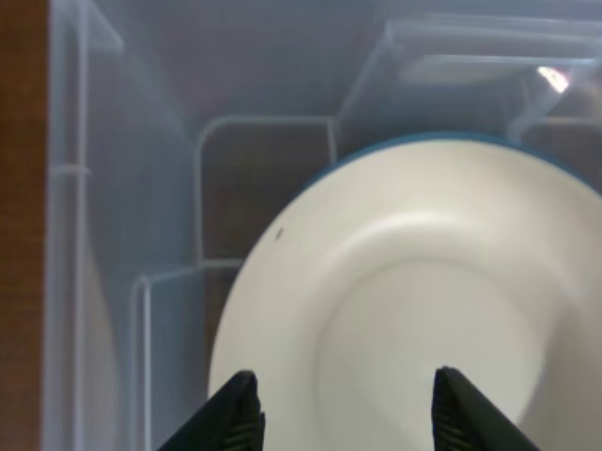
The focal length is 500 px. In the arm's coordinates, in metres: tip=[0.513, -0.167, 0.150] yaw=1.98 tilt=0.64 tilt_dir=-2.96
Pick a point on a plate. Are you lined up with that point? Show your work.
Plate: at (450, 258)
Where the gripper would land, going straight down: (301, 342)
Gap right in the image ≈ 0.071 m
Gap up in the image ≈ 0.039 m
Image right, in the arm's axes = (cos(yaw), sin(yaw)) = (cos(1.98), sin(1.98)) = (-0.398, 0.917)
Image up, in the arm's axes = (-sin(yaw), cos(yaw)) = (-0.917, -0.398)
Move = gap right × image right + gap up × image up = 0.071 × (-0.398, 0.917) + 0.039 × (-0.917, -0.398) = (-0.064, 0.050) m
Target = tip + move = (0.513, -0.167) + (-0.064, 0.050) = (0.449, -0.117) m
Length of the move = √((-0.064)² + 0.050²) = 0.081 m
Lined up (within 0.02 m)? 0.081 ≥ 0.02, so no
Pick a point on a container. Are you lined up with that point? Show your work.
Container: at (378, 57)
Where the gripper would land, going straight down: (301, 342)
Gap right in the image ≈ 0.025 m
Gap up in the image ≈ 0.115 m
Image right, in the arm's axes = (cos(yaw), sin(yaw)) = (cos(1.98), sin(1.98)) = (-0.398, 0.917)
Image up, in the arm's axes = (-sin(yaw), cos(yaw)) = (-0.917, -0.398)
Move = gap right × image right + gap up × image up = 0.025 × (-0.398, 0.917) + 0.115 × (-0.917, -0.398) = (-0.115, -0.023) m
Target = tip + move = (0.513, -0.167) + (-0.115, -0.023) = (0.398, -0.190) m
Length of the move = √((-0.115)² + (-0.023)²) = 0.117 m
Lined up (within 0.02 m)? 0.117 ≥ 0.02, so no
